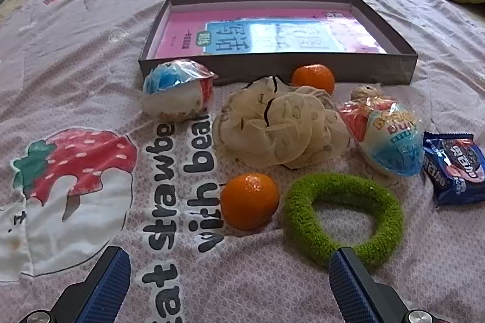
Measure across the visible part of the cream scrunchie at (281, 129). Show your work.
Physical size ≈ 9.6 cm
Edge pixels: (212, 126), (342, 119)
Size in the image = √((342 − 212)² + (126 − 119)²) = 130 px
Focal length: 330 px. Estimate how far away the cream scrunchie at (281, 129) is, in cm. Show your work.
Distance from the camera = focal length × physical size / size in the image = 330 × 9.6 / 130 = 24.4 cm
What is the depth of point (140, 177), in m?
0.242
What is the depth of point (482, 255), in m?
0.180
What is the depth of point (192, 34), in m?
0.421
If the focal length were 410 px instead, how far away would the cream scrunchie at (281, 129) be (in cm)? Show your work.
Distance from the camera = focal length × physical size / size in the image = 410 × 9.6 / 130 = 30.3 cm
